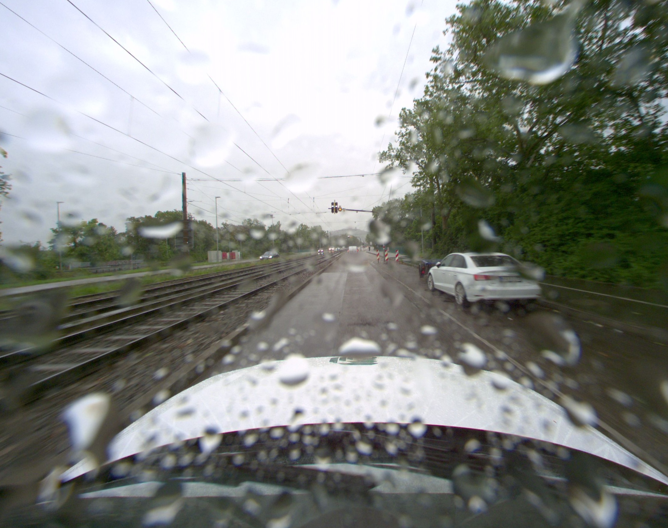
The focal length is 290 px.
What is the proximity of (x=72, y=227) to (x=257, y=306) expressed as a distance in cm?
4718

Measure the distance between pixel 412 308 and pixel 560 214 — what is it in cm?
923

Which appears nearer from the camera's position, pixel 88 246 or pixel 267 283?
pixel 267 283

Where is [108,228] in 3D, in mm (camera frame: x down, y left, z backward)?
(-5116, 32307, -43215)

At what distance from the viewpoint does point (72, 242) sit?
41654 mm

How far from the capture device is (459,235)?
2300cm

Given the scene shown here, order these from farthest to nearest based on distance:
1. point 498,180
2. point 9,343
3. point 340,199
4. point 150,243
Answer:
point 150,243
point 340,199
point 498,180
point 9,343

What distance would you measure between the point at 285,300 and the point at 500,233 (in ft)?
50.6

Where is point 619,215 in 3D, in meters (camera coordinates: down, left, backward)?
(-1.75, -10.49, -9.95)

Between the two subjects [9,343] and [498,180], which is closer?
[9,343]

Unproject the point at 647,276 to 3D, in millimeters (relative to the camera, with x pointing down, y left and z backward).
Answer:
(353, -8880, -7735)

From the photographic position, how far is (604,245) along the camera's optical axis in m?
10.1

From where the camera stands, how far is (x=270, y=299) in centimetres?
836

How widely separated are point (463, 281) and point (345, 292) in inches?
152

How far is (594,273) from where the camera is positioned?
9.53 m

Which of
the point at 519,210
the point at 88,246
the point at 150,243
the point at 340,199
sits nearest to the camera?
the point at 519,210

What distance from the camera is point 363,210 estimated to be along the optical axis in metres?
31.1

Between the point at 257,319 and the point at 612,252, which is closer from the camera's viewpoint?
the point at 257,319

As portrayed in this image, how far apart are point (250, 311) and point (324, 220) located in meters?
25.1

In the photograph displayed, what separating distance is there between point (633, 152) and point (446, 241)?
52.9 ft

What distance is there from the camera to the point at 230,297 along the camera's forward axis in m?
9.96

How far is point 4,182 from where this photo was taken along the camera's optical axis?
26909mm

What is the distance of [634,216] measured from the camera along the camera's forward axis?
9.53 metres
